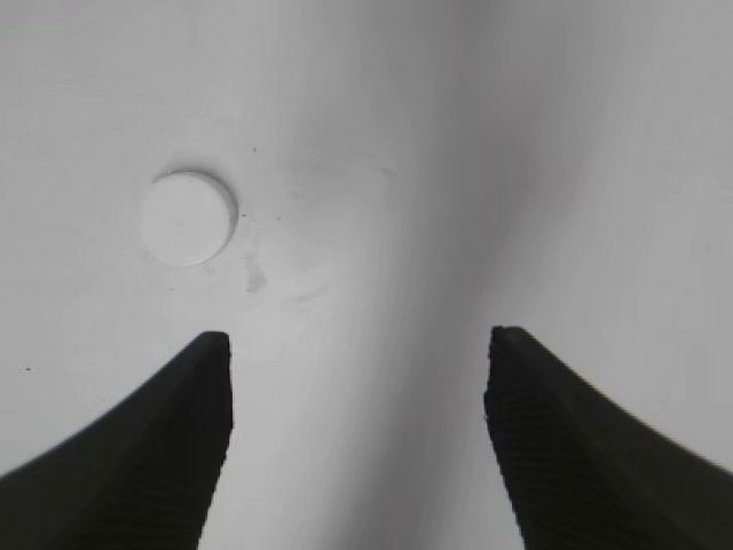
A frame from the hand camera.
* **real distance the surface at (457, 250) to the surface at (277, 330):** 0.088 meters
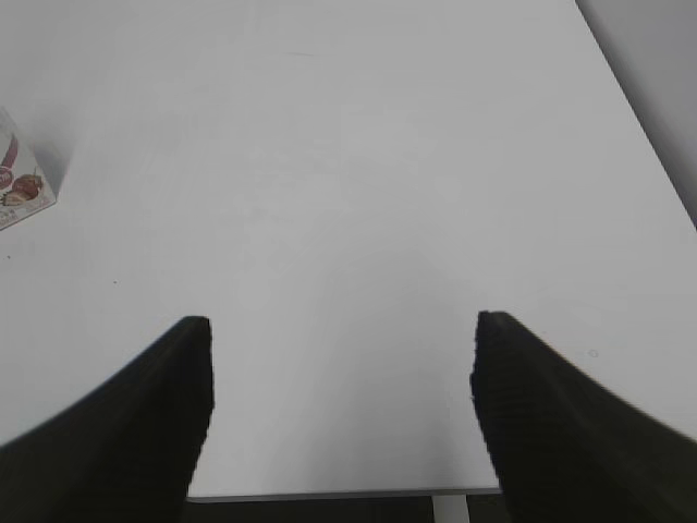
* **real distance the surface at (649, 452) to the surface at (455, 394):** 0.295 meters
